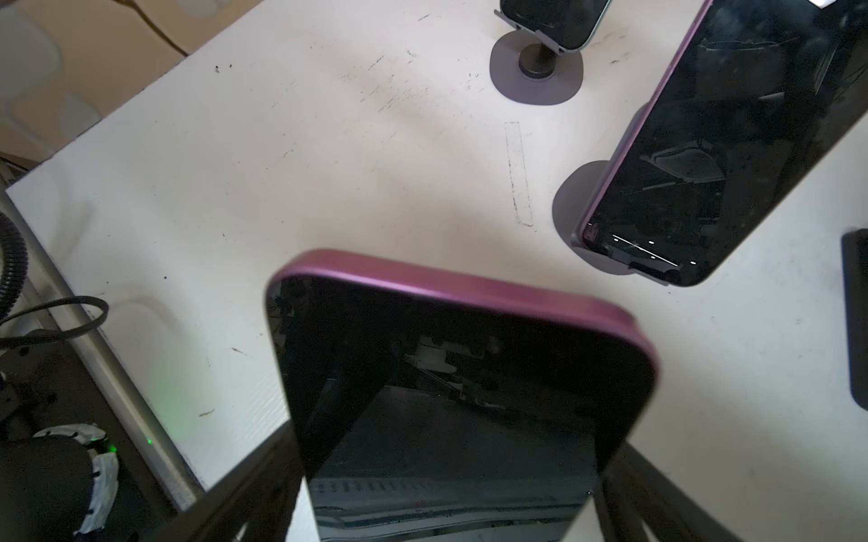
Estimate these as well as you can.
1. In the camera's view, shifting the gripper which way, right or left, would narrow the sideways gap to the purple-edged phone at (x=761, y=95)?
Right
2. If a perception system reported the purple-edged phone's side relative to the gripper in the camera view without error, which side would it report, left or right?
Right
